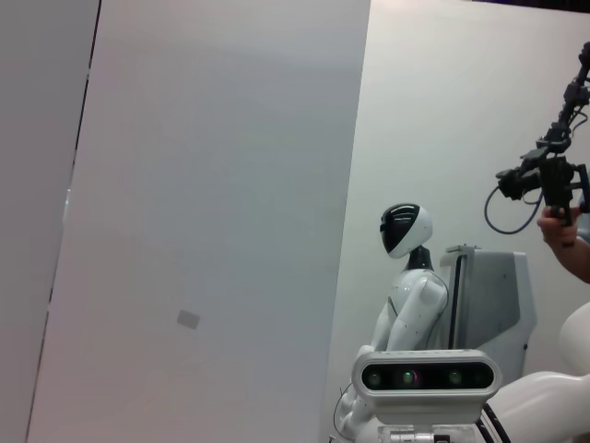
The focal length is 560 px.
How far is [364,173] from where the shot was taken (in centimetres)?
268.0

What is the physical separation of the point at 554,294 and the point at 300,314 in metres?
2.216

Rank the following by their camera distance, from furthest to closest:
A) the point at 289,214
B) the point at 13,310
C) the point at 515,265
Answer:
the point at 515,265 > the point at 289,214 > the point at 13,310

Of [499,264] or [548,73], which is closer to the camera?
[499,264]

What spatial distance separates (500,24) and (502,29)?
0.033 m

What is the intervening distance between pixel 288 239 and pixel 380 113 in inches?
80.33

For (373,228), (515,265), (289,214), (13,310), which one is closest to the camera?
(13,310)

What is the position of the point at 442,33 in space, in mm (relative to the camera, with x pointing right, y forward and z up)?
(766, 2816, 947)

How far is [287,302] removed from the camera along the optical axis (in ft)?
2.594

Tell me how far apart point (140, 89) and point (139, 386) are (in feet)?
1.376

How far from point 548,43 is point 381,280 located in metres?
1.441

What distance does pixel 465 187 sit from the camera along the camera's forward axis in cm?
269.1

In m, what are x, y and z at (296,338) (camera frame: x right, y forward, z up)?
(0.011, 0.787, -0.160)

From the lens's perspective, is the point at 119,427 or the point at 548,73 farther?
the point at 548,73

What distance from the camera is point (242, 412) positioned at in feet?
2.548

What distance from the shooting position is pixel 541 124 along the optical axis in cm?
273.6

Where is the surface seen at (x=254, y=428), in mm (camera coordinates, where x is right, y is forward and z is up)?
(-47, 775, -281)

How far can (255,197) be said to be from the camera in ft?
2.628

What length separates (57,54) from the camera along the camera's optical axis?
74.7cm

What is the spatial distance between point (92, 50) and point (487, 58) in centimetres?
240.8

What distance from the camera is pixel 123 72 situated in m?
0.813

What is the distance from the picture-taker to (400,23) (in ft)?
9.272

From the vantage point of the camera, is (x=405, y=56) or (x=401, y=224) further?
(x=405, y=56)
